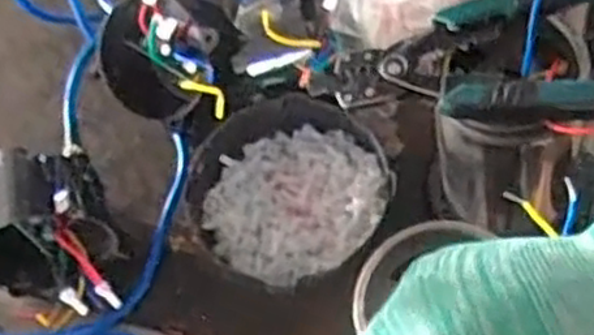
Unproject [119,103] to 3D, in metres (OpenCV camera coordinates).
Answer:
(-0.137, -0.050, 0.713)

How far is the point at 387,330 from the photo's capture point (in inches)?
11.60

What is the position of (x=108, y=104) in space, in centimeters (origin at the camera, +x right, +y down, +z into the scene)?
(-14.6, -4.9, 71.7)

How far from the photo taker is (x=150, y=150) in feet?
2.324

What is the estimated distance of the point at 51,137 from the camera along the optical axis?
73.8 centimetres

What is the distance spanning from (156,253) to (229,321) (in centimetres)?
7.5

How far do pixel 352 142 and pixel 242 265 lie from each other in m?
0.121

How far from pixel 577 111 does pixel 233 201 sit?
0.989 feet

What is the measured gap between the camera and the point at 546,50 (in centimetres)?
48.5

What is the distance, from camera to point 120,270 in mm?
654

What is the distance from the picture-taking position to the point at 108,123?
2.358ft

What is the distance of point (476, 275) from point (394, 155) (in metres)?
0.387

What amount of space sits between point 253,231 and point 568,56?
0.270m

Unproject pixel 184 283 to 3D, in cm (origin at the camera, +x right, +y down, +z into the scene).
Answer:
(-8.1, 8.5, 65.3)

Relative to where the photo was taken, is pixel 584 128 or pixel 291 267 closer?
pixel 584 128

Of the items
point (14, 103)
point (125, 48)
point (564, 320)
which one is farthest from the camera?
point (14, 103)

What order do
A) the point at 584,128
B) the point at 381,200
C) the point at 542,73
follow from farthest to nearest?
1. the point at 381,200
2. the point at 542,73
3. the point at 584,128

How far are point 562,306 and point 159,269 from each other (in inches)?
16.73

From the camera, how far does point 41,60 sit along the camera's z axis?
2.559 feet

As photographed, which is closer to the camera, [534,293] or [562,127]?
[534,293]

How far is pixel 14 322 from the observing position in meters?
0.662

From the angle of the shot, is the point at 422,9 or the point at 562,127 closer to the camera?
the point at 562,127

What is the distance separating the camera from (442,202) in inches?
23.48
